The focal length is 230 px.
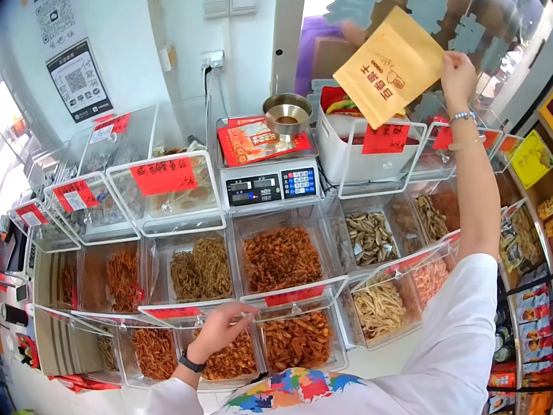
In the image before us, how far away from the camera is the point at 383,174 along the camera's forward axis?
0.806 metres

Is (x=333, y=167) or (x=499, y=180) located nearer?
(x=333, y=167)

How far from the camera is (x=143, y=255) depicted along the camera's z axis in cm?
64.2

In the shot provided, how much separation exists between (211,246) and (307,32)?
3.630 feet

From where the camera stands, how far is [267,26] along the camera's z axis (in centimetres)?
61.4

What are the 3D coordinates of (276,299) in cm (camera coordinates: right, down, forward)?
(-0.3, 24.3, 57.7)

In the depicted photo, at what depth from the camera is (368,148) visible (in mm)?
628

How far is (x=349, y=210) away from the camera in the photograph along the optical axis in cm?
98.0

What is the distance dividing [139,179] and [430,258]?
118.7 cm

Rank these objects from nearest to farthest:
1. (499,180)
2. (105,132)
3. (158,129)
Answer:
(105,132) < (158,129) < (499,180)

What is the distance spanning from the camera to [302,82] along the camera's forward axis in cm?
111.3

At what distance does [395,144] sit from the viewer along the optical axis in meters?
0.634

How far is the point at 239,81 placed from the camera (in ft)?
2.633

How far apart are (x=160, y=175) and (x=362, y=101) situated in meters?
0.517

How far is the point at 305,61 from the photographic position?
3.411ft

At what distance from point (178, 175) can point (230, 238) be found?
0.260 meters

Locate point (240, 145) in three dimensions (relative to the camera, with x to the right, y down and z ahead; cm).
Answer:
(-12.1, -20.4, 74.3)

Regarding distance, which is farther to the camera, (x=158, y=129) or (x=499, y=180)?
(x=499, y=180)

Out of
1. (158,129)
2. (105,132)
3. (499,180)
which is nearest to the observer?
(105,132)

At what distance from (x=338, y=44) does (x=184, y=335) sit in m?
1.457

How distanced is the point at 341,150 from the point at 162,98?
2.004 ft

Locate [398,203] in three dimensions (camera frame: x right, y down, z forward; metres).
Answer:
(0.543, -0.016, 0.938)
